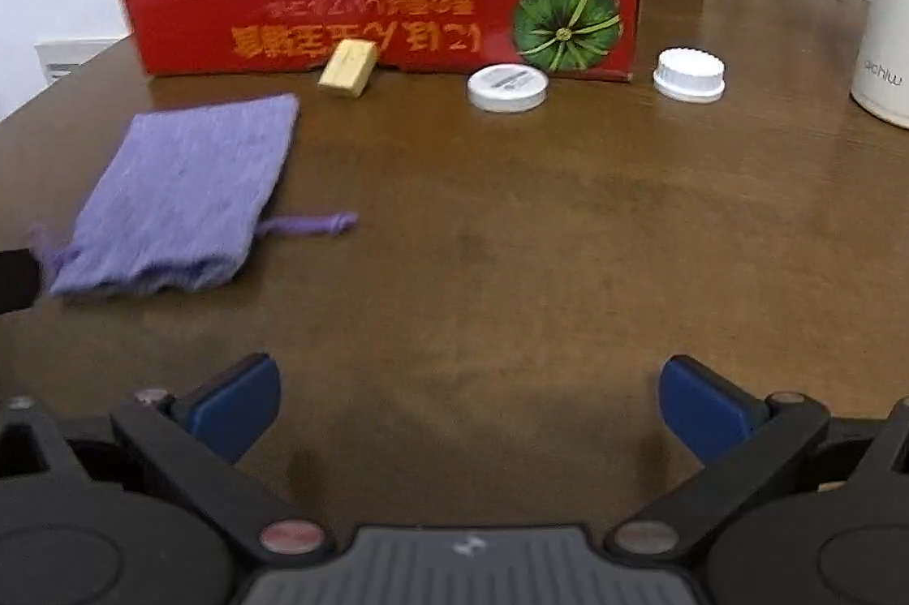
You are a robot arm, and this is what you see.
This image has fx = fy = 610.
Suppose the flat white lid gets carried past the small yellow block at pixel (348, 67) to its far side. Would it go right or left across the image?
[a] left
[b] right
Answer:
a
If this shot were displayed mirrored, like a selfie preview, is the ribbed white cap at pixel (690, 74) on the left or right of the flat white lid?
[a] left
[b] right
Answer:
a
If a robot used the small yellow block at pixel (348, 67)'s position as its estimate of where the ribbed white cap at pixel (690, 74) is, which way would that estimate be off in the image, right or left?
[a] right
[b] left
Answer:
b
